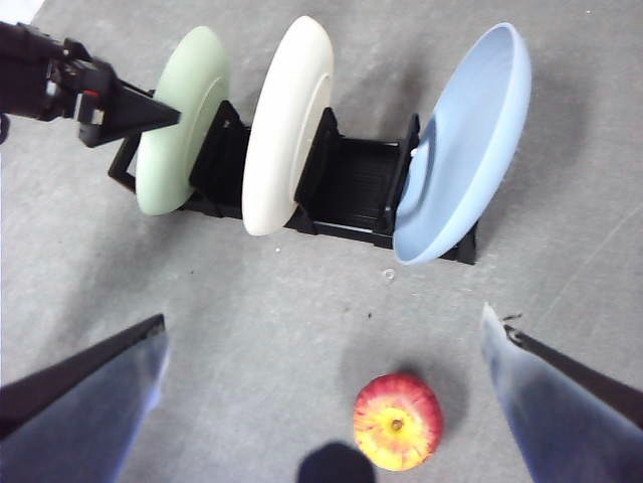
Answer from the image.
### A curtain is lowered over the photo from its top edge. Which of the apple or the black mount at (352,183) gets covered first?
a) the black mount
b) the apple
a

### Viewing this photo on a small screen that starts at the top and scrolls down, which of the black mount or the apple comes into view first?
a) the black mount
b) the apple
a

